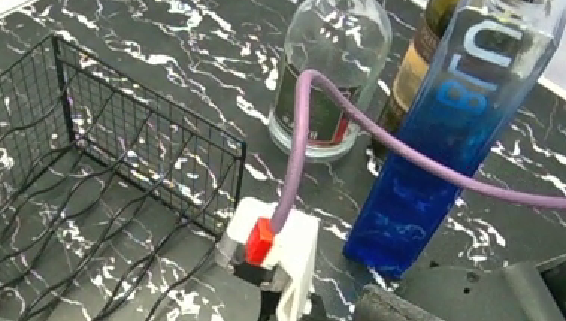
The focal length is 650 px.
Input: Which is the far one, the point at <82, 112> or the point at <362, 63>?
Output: point at <82, 112>
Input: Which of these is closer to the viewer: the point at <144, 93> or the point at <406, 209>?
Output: point at <406, 209>
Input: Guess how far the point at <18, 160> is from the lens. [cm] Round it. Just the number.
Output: 62
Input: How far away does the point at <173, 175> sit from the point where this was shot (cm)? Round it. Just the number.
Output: 64
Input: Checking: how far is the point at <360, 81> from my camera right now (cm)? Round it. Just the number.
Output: 59
